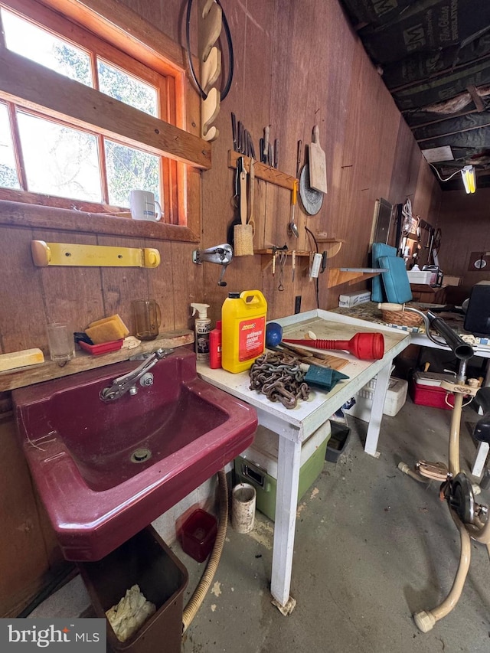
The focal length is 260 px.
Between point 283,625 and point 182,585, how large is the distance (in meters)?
0.48

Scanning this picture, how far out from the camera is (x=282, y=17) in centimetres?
132

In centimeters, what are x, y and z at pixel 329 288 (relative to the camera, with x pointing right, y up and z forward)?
(71, 32, 221)

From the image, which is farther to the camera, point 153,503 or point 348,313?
point 348,313

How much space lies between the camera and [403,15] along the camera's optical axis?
1.86 meters

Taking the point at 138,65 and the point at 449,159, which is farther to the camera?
the point at 449,159

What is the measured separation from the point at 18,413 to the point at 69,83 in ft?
2.73

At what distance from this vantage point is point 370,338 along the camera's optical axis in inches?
43.1

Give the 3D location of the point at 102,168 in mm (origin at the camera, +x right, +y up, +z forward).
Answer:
(-481, 534, 889)

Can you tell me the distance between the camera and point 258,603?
1.00 metres

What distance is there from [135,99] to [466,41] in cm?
283

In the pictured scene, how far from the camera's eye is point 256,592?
1.03m

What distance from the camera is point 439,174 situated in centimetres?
484

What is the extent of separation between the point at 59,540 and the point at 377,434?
6.05ft

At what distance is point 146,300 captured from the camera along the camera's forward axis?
3.18 feet

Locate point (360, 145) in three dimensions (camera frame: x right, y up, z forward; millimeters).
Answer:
(989, 1557, 2252)

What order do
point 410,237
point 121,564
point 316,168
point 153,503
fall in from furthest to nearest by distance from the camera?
1. point 410,237
2. point 316,168
3. point 121,564
4. point 153,503

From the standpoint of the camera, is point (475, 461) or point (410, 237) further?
point (410, 237)

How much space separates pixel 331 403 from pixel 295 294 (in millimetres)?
1074

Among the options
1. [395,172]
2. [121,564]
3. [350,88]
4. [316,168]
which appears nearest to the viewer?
[121,564]

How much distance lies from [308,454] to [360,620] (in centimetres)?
56

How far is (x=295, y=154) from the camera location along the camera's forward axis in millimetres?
1569

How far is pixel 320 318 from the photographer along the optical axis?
201cm
